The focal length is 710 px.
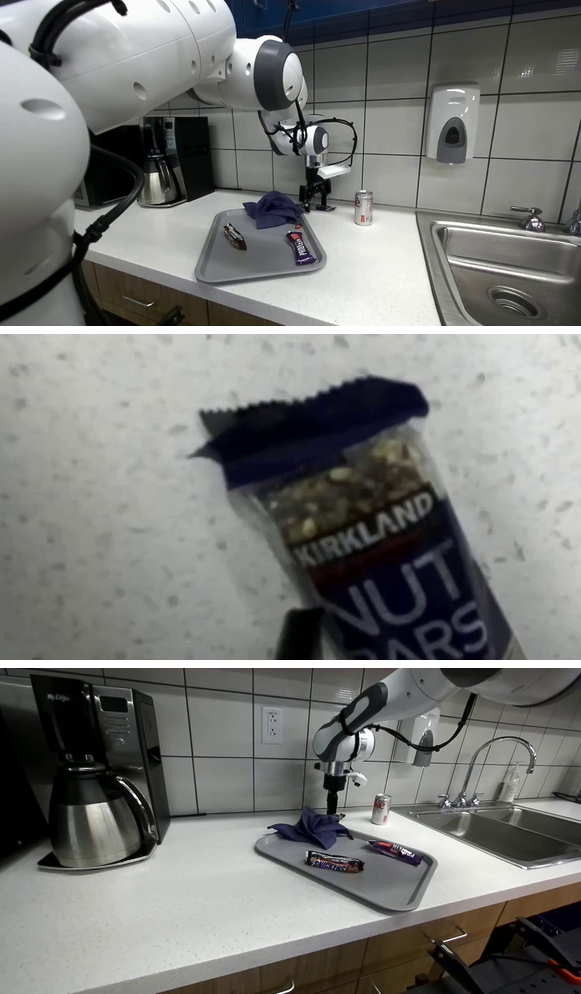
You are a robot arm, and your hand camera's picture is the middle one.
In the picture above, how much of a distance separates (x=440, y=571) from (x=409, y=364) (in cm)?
4.3

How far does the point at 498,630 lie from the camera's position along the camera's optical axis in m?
0.149

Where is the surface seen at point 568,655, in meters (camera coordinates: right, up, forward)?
(0.066, -0.038, 0.160)

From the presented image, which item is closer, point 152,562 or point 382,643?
point 382,643

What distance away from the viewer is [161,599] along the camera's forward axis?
168 millimetres

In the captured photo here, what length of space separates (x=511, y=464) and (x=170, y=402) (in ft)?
0.241

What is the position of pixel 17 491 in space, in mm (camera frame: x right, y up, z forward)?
(-59, 1, 165)

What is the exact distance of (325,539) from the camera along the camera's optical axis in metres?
0.142

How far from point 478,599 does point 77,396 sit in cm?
9.4

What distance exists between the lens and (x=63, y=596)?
0.560 ft

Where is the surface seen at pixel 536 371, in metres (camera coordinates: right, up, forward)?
(0.051, 0.026, 0.145)

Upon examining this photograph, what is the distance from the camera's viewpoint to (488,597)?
14.9 centimetres

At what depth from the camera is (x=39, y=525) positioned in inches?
6.56

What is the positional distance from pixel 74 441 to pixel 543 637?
0.373ft

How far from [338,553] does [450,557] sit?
0.023 meters

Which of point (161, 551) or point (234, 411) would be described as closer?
point (234, 411)

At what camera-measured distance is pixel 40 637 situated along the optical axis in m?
0.174

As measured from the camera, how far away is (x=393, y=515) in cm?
13.9

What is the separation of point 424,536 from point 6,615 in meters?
0.100

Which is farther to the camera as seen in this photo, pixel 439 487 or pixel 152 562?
pixel 152 562

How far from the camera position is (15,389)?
6.26 inches
